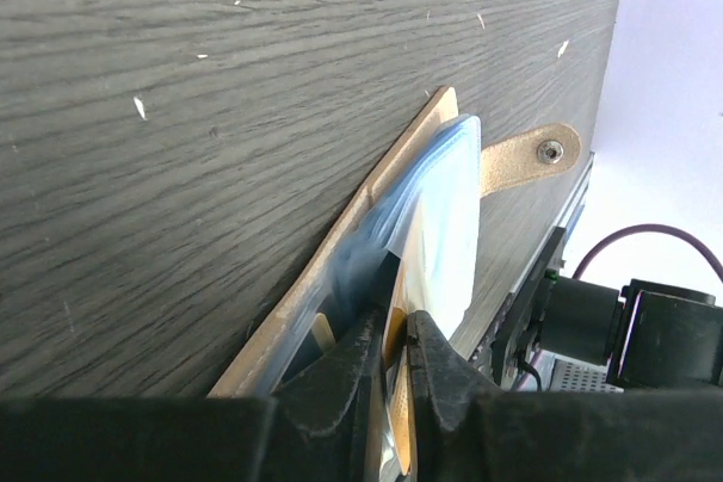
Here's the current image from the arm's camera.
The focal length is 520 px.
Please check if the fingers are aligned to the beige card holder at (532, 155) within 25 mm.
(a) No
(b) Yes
a
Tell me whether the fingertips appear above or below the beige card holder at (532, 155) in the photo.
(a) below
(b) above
a
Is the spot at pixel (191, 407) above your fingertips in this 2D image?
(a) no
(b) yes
a
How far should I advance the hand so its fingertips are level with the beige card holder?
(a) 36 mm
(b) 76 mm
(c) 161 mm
b
